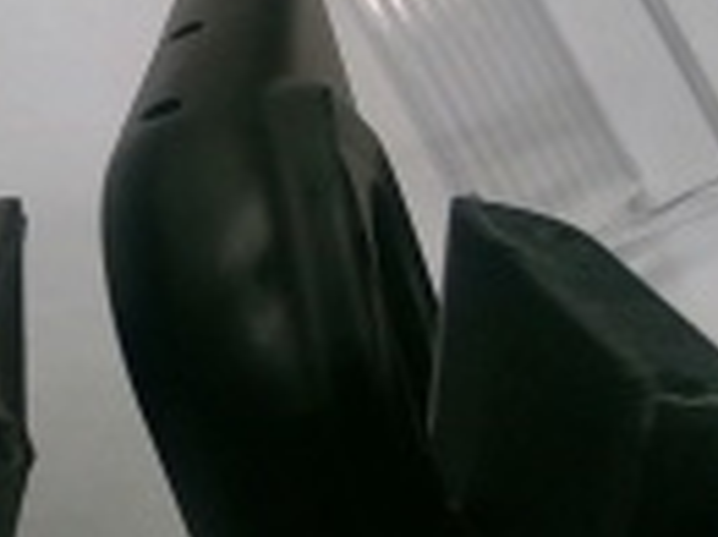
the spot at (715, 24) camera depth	0.49 m
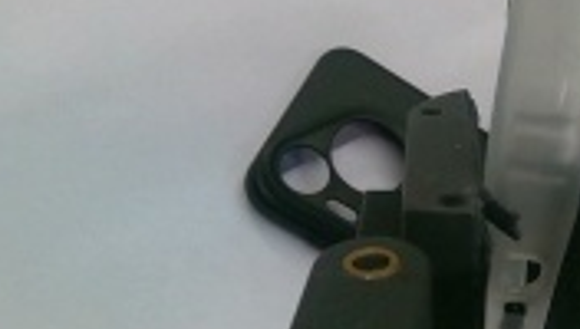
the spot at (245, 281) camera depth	0.24 m
